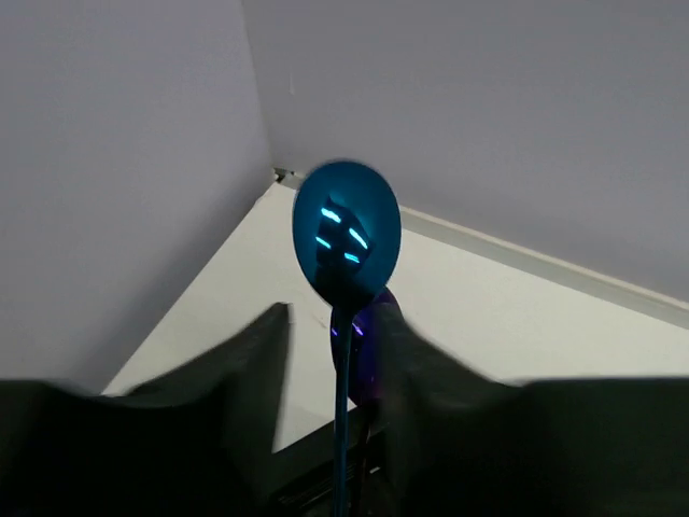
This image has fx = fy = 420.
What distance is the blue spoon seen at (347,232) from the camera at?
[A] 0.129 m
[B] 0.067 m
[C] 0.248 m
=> A
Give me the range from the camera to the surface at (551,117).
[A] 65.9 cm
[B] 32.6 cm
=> B
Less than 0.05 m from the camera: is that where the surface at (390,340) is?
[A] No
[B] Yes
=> A
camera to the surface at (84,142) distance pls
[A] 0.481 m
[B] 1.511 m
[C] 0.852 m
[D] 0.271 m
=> D
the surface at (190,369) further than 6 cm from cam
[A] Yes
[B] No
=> A
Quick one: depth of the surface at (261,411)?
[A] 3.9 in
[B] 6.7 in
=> A
